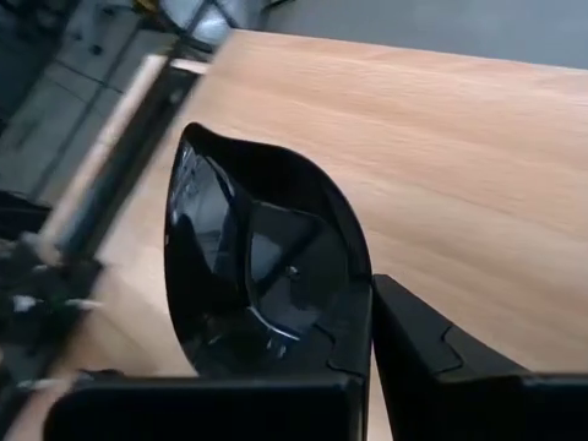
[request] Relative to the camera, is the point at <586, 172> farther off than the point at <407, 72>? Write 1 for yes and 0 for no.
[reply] 0
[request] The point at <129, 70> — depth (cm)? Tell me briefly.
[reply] Somewhere near 240.7 cm.
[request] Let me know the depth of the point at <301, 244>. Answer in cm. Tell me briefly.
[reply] 12.1 cm from the camera.
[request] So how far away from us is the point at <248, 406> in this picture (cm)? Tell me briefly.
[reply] Its depth is about 3.6 cm.
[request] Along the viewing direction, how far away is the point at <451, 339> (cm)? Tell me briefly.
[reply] Maybe 6.5 cm.
